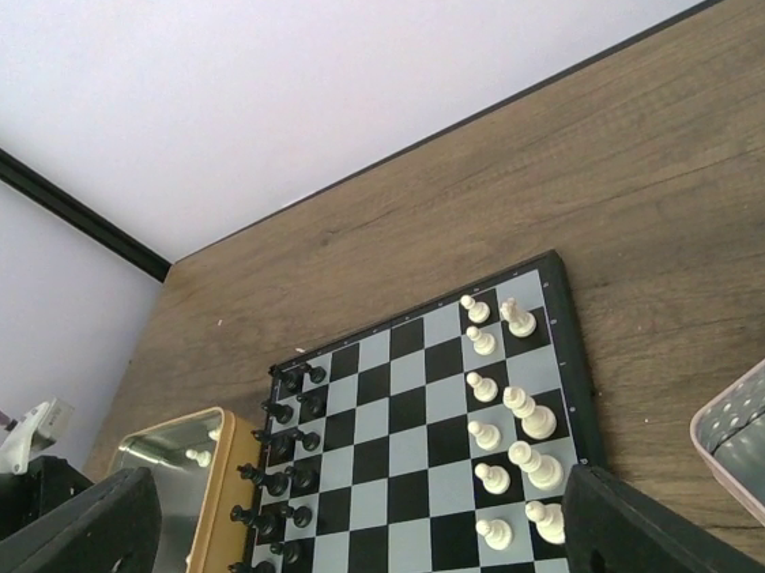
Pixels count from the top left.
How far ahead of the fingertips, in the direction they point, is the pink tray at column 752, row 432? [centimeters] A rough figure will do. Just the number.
14
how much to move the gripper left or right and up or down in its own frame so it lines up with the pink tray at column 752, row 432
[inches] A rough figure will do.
right: 8 and down: 4
